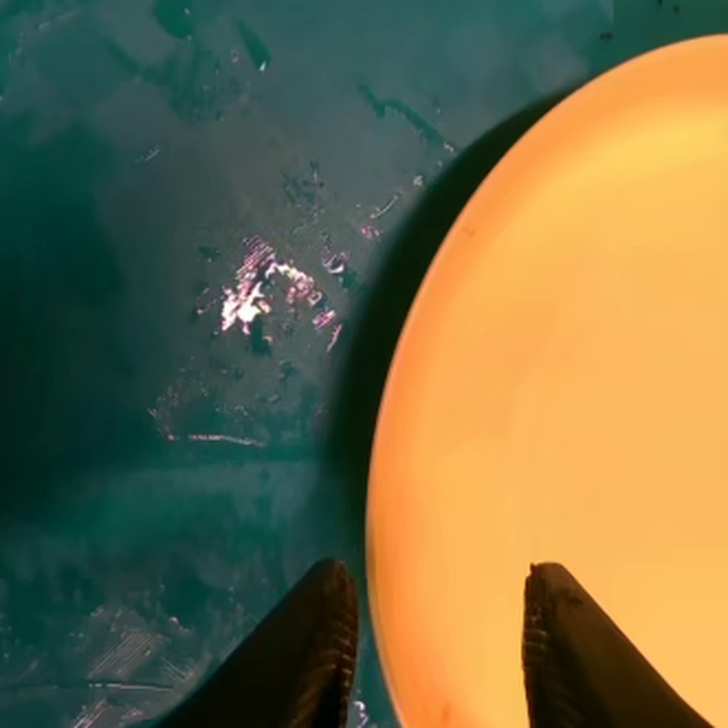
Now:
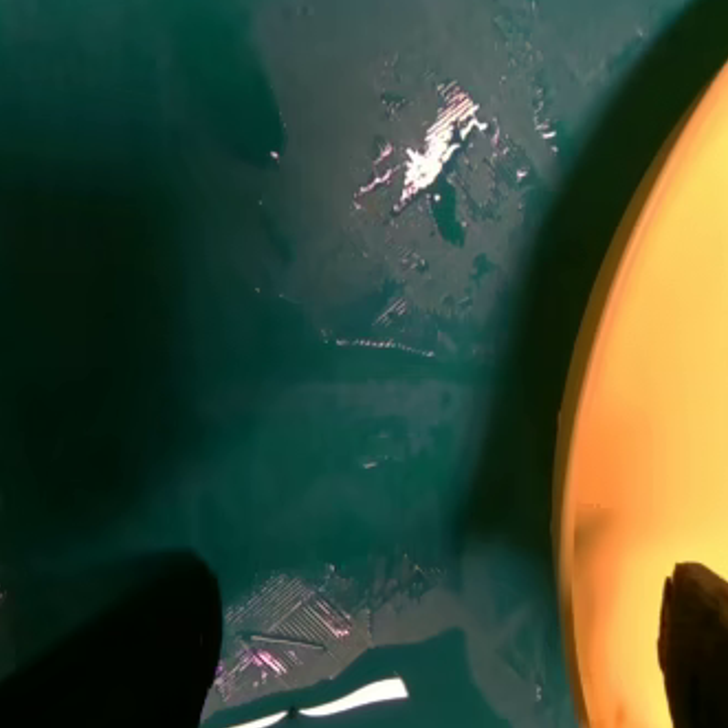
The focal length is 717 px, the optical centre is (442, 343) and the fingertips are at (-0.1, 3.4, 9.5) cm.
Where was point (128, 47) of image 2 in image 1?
out of view
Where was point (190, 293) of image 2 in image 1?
[49, 405]
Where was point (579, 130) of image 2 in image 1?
[363, 268]
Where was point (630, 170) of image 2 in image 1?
[403, 293]
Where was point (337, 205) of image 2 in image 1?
[167, 332]
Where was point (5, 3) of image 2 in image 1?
out of view
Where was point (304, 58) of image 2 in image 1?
[136, 224]
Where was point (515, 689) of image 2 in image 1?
[342, 709]
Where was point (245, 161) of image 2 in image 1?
[91, 302]
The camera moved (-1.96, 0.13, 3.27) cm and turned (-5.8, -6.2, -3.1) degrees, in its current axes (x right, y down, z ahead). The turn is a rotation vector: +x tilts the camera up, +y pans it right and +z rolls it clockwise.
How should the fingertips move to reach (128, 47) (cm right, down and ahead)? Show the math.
Match in image 1: out of view, so can't triangulate
Estimated depth ≈ 8.5 cm
Right of the camera = (x - centre x) * depth / focal length = (128 - 442) * 8.5 / 717 = -3.7 cm
Down from the camera = (y - centre y) * depth / focal length = (47 - 343) * 8.5 / 717 = -3.5 cm
From the fingertips = (right, down, depth) - fingertips = (-3.7, -3.5, 8.5) - (-0.1, 3.4, 9.5) = (-3.6, -6.9, -1.0) cm
Between the fingers? no
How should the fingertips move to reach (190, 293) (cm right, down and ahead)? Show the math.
Match in image 1: (49, 405)
Lens distortion: small
Corrected for the turn = (49, 405) rotated by (5.8, 6.2, 3.1) degrees = (145, 313)
Disparity in x = 145 - 190 = -45 px
Pixels from centre = 145 - 442 = -297 px
Depth = (focal length * move right - pixels from centre * move ahead) / disparity = (717 * (-1.96) - (-297) * 3.27) / (-45) = (-1405.32 - (-971.19)) / (-45) = -434.13 / (-45) = 9.6 cm
Right of the camera = (x - centre x) * depth / focal length = (190 - 442) * 9.6 / 717 = -3.4 cm
Down from the camera = (y - centre y) * depth / focal length = (293 - 343) * 9.6 / 717 = -0.7 cm
From the fingertips = (right, down, depth) - fingertips = (-3.4, -0.7, 9.6) - (-0.1, 3.4, 9.5) = (-3.3, -4.1, 0.1) cm
Between the fingers? no
